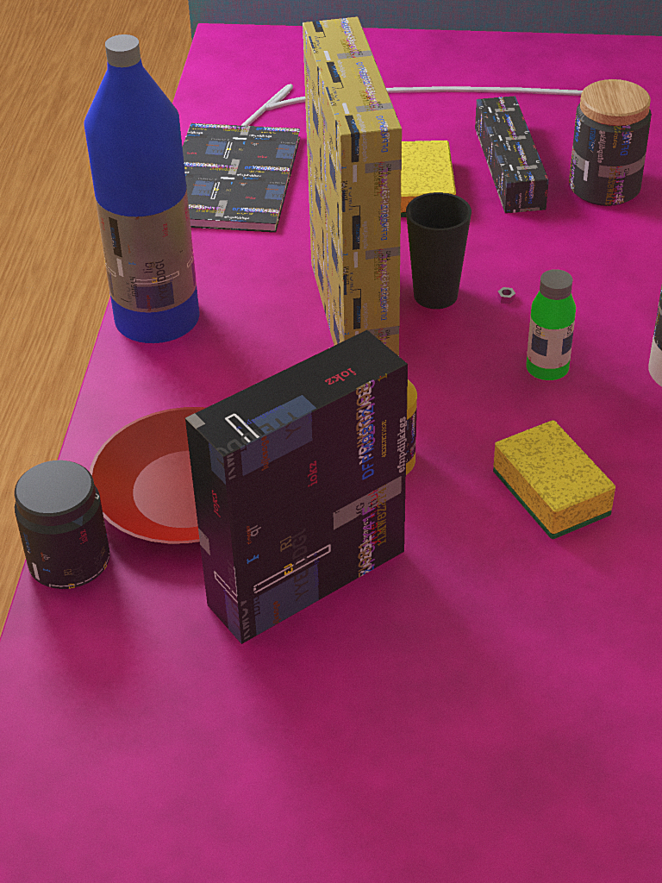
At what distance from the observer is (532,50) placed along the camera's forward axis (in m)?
1.933

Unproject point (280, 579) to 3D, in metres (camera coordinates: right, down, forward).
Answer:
(-0.041, 0.111, 1.223)

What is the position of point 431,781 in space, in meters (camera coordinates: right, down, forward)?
(0.076, 0.258, 1.144)

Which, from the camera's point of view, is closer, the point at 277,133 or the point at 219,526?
the point at 219,526

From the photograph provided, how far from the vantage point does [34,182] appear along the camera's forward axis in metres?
3.295

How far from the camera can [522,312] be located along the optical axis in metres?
1.549

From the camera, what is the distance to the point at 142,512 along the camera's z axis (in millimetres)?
1349

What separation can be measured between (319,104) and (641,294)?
0.412 m

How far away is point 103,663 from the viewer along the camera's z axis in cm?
123.2

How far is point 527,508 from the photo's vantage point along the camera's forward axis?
1341 millimetres

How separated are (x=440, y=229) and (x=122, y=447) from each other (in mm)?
376

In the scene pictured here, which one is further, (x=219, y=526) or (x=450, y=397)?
(x=450, y=397)

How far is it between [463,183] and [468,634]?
2.155 feet

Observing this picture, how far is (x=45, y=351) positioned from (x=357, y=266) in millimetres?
1608

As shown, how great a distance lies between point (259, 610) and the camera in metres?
1.231

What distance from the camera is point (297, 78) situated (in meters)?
1.896

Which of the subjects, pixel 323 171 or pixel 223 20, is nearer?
pixel 323 171
